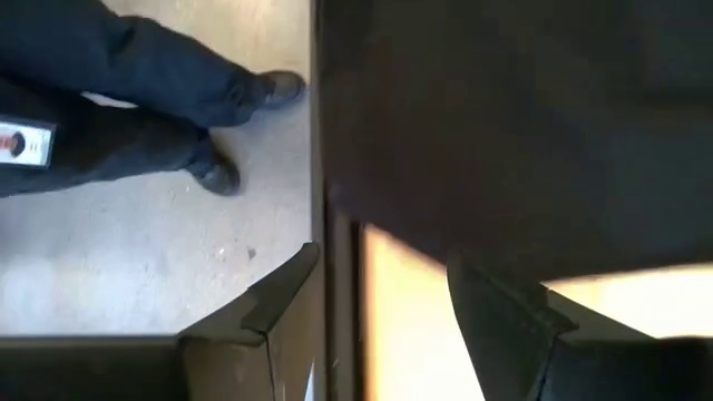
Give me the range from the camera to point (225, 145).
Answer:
Roughly 106.5 centimeters.
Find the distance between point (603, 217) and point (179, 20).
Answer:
Roughly 130.6 centimeters.
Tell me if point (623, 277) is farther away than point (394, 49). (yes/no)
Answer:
No.
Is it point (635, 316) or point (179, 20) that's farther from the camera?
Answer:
Point (179, 20).
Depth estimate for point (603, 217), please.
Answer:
Roughly 14.3 centimeters.
